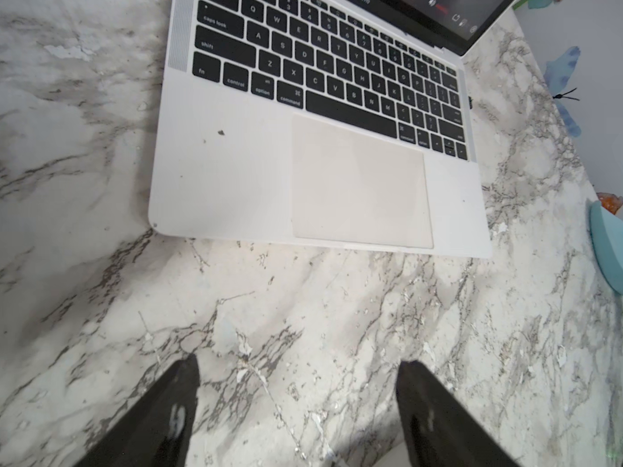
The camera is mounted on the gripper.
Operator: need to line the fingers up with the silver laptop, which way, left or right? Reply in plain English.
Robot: Right, as far as I can tell.
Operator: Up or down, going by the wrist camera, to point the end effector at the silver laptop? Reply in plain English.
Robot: Up from the camera's view.
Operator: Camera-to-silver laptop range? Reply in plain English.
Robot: It's about 22.2 centimetres away.
